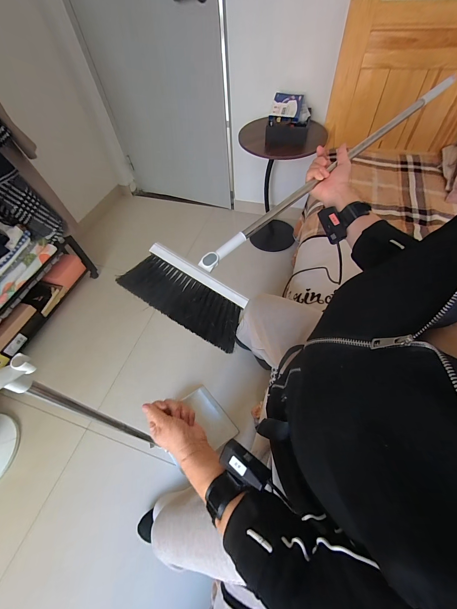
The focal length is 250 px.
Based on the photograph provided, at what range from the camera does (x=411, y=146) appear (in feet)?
3.61

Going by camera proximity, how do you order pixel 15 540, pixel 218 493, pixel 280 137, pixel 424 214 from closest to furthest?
1. pixel 218 493
2. pixel 424 214
3. pixel 280 137
4. pixel 15 540

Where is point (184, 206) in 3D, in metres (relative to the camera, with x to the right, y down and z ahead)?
(-0.337, -0.752, 1.889)

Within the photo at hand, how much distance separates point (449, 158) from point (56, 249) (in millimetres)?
1792

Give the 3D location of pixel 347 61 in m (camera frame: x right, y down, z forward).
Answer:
(0.471, -0.964, 0.965)

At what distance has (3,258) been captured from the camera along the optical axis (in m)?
1.00

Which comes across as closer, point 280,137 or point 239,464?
point 239,464

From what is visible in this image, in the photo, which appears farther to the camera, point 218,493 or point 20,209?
point 20,209

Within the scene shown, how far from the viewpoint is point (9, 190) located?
954 mm

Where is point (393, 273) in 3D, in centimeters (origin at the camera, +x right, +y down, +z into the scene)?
(28.9, -5.3, 43.0)

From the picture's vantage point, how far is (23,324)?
1152 mm

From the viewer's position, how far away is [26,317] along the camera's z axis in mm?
1162

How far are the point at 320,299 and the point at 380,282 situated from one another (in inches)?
11.32

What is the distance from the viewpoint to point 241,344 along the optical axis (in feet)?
3.60

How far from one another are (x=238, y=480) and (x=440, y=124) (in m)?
1.48

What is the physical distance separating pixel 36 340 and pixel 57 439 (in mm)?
533

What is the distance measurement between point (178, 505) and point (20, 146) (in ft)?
4.02

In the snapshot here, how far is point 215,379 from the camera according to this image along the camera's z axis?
1.12 metres

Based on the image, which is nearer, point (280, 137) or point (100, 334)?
point (280, 137)

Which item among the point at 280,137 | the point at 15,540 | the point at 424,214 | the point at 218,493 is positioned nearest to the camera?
the point at 218,493

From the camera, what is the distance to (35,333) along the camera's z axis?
4.042ft

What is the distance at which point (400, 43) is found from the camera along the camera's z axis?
92.4 cm

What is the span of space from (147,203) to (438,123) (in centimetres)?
175.0
